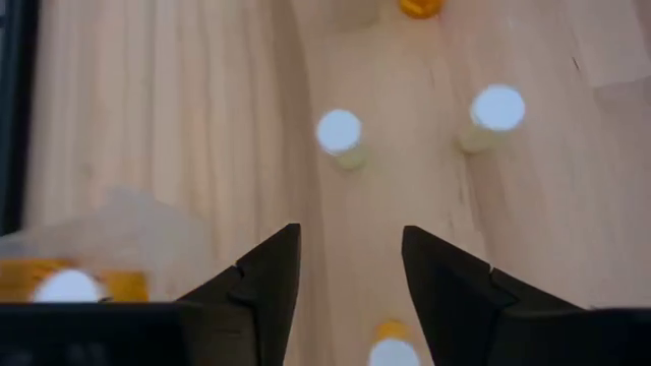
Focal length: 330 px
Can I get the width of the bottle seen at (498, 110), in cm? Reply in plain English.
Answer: Roughly 2.7 cm.
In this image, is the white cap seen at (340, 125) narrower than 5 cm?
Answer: yes
